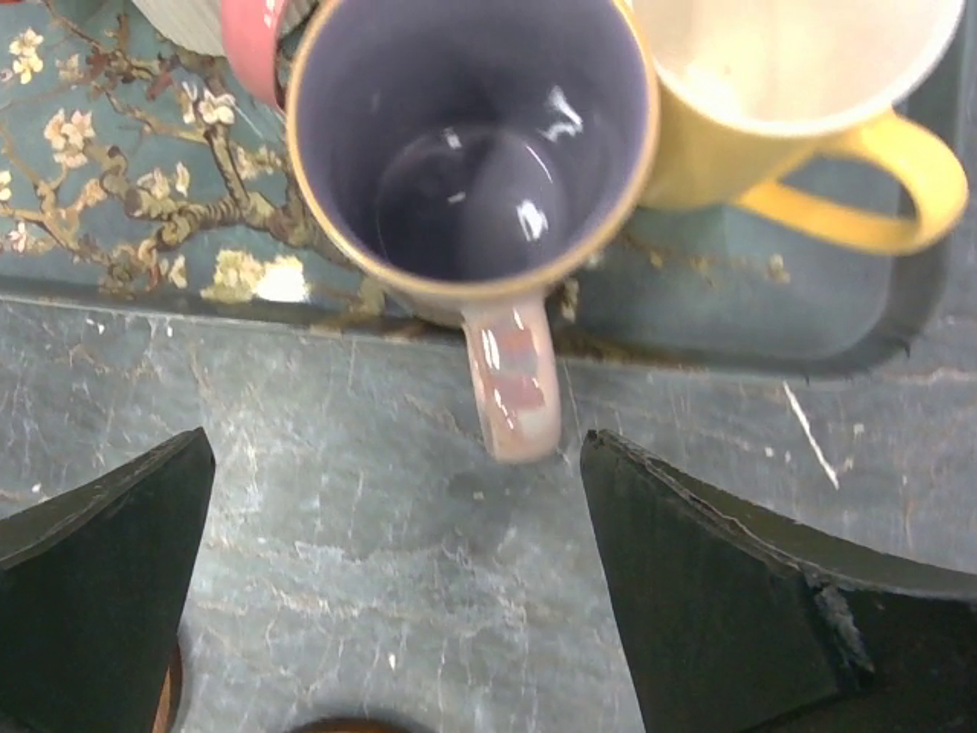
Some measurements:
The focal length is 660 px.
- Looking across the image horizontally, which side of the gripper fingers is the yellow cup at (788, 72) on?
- right
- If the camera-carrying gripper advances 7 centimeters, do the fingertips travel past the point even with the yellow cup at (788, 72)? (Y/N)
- N
